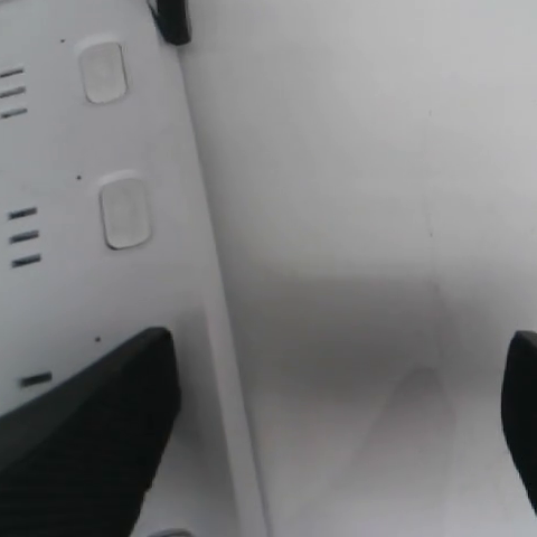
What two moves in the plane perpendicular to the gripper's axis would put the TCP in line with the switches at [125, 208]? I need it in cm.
5.2 cm to the left / 3.4 cm up.
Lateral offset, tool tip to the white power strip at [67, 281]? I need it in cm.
6.4 cm to the left.
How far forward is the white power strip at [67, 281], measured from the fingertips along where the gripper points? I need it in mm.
20 mm.
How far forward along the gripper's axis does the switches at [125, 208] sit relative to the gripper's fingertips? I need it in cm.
3.1 cm.
